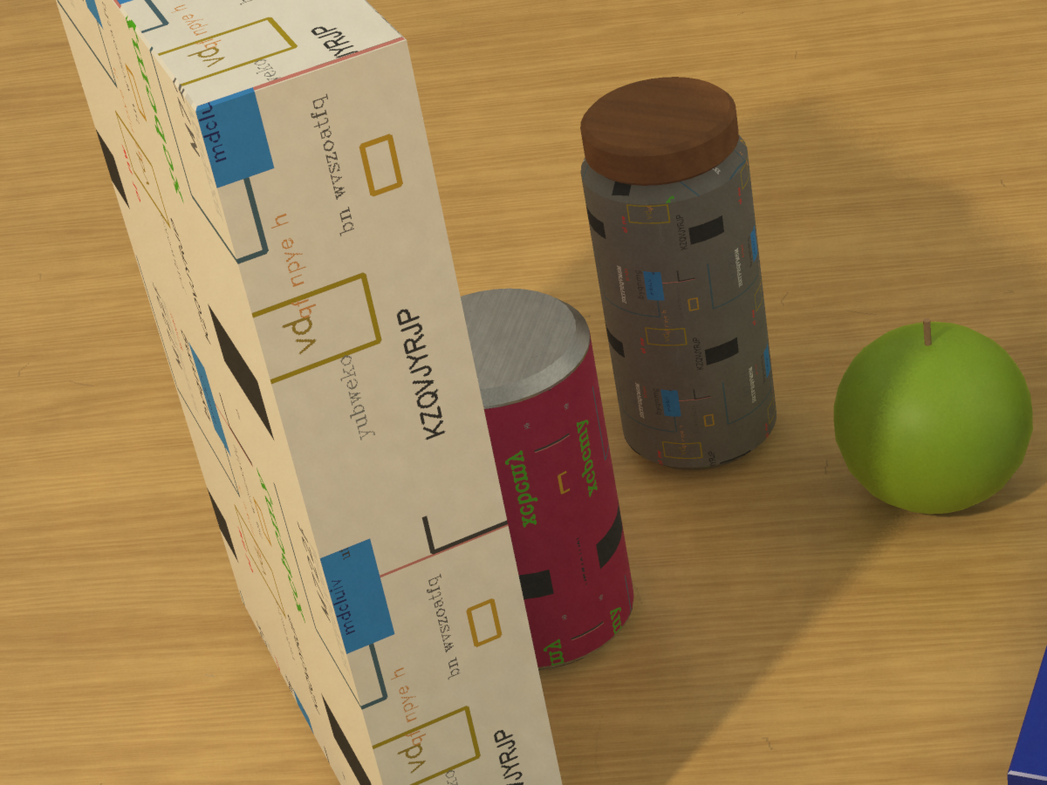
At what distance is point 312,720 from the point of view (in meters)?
0.723

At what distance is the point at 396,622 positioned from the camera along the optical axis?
0.585 m

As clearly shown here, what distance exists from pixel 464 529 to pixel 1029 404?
0.269 m

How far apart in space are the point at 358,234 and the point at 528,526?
0.207 metres

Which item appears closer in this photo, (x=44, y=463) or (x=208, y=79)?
(x=208, y=79)

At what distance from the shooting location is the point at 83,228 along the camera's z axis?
41.67 inches

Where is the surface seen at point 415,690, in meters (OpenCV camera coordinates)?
(-0.030, 0.084, 0.600)

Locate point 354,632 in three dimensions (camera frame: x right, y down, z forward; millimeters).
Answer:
(-46, 65, 581)

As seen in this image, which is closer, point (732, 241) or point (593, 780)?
point (593, 780)

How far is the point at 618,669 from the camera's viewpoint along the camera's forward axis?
2.430 ft

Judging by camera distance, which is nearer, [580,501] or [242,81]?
[242,81]

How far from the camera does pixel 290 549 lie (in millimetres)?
614

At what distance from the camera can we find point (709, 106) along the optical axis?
0.758 m

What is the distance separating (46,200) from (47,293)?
94mm

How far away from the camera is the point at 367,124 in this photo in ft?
1.661

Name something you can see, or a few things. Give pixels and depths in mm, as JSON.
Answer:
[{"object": "jar", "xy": [679, 271], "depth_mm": 764}]

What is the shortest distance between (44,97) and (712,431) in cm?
54.2

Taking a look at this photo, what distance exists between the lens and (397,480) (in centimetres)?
56.1
